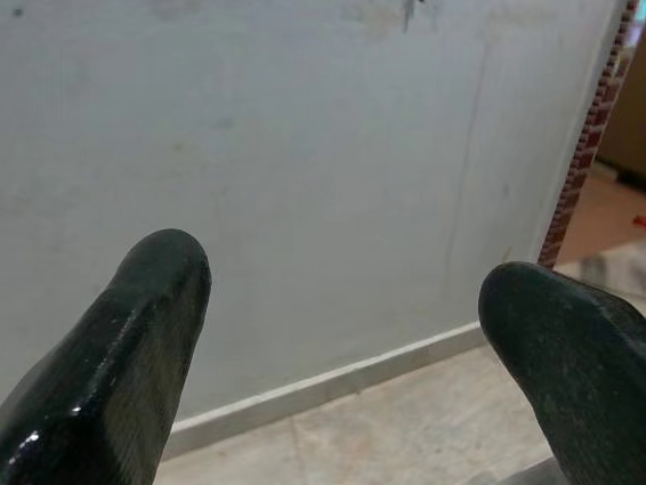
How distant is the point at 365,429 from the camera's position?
1.04 metres

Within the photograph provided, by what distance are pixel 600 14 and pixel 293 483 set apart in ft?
3.67

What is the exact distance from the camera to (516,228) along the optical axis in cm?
111.7

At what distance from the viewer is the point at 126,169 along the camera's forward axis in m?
0.65

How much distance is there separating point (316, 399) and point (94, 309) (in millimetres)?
1068

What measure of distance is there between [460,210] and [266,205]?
17.48 inches

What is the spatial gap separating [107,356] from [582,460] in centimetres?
7.4

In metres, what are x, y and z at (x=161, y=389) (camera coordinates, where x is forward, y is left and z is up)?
(0.074, 0.026, -0.024)

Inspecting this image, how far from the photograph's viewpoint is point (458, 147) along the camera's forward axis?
91.2cm

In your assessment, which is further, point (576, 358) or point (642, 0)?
point (642, 0)

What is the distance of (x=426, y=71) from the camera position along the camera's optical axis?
31.76 inches

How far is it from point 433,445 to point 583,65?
0.87m

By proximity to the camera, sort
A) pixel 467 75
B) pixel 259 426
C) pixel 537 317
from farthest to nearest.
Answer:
pixel 259 426 → pixel 467 75 → pixel 537 317

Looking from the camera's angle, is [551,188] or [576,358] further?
[551,188]

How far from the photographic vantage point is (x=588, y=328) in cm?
7.3

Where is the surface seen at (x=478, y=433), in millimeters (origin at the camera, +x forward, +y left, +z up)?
(1052, -354, -436)

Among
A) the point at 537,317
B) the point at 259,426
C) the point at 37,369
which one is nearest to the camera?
the point at 37,369

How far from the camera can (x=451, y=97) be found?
853mm

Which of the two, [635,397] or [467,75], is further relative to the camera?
[467,75]

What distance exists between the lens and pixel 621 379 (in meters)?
0.07

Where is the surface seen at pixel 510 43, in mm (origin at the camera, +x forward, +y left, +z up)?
(857, -347, 368)

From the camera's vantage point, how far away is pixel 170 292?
78mm

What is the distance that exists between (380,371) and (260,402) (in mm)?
308
